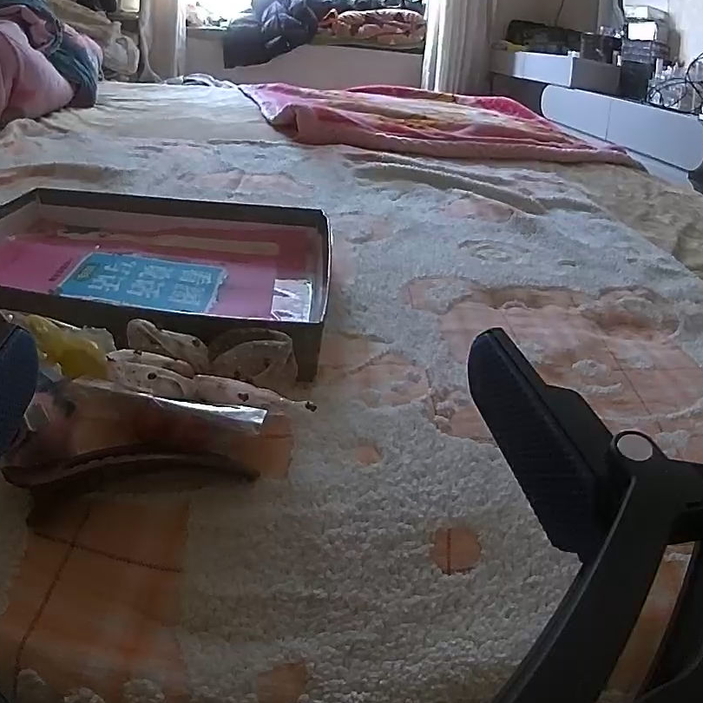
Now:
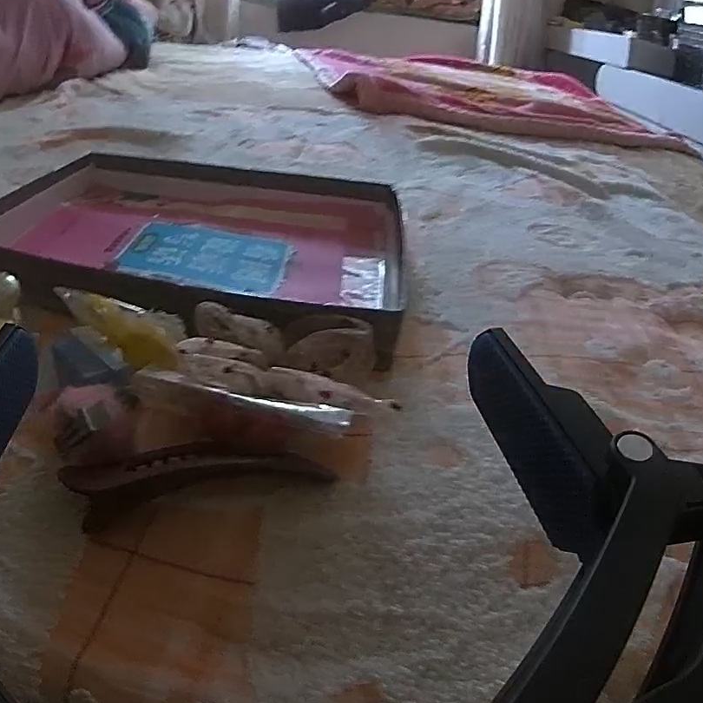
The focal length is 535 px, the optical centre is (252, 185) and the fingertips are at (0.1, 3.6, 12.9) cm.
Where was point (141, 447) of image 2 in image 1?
[79, 449]
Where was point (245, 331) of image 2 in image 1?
[173, 345]
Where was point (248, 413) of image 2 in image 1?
[172, 415]
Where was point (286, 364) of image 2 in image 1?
[210, 373]
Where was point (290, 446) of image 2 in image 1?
[212, 445]
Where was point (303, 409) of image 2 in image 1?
[222, 410]
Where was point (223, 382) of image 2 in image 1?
[149, 387]
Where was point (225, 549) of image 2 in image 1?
[155, 539]
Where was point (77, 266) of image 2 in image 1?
[24, 291]
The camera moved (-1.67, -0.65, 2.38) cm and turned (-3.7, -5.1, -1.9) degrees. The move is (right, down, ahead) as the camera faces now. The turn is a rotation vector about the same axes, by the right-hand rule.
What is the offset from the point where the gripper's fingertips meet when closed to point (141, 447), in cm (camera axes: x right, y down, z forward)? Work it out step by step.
In image 1: (79, 449)
Lens distortion: too large to triangulate
Estimated depth ≈ 19.5 cm
Right of the camera ≈ -4.5 cm
Down from the camera ≈ 10.6 cm
From the fingertips = (right, down, depth) - fingertips = (-4.5, 10.6, 19.5) - (0.1, 3.6, 12.9) = (-4.6, 7.0, 6.6) cm
Between the fingers? no
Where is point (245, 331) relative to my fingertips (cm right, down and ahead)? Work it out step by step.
In image 1: (173, 345)
Lens distortion: too large to triangulate
Estimated depth ≈ 25.1 cm
Right of the camera ≈ -0.3 cm
Down from the camera ≈ 7.1 cm
From the fingertips = (right, down, depth) - fingertips = (-0.3, 7.1, 25.1) - (0.1, 3.6, 12.9) = (-0.4, 3.5, 12.2) cm
Between the fingers? no
